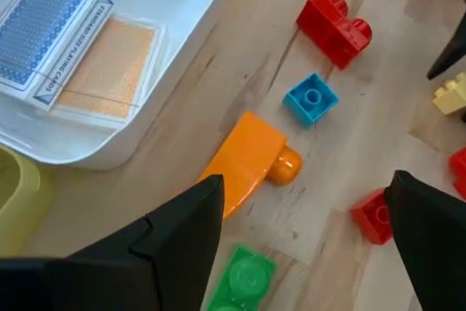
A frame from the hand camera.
Would a gripper entering from the left border of the photo reach the orange card near <106, 65> sooner than one entering from the right border? Answer: yes
If paper is unrolled rightward across the image from beyond both, which of the orange card near <106, 65> or the orange block near <248, 163> vanishes under it first? Answer: the orange card
If the screen darkens row by row starting at the bottom, which of the orange card near <106, 65> or the orange block near <248, 163> goes dark first? Answer: the orange block
Nudge the orange block near <248, 163> a little rightward in the picture: are the blue card near <34, 26> and the orange block near <248, 163> then closer together or further apart? Answer: further apart
Which side edge of the image is the blue card near <34, 26> close to, left or right? Answer: left
Starting a slow upward pan at the bottom of the picture, which would a viewer see before the other: the orange block near <248, 163> or the orange card near <106, 65>? Answer: the orange block
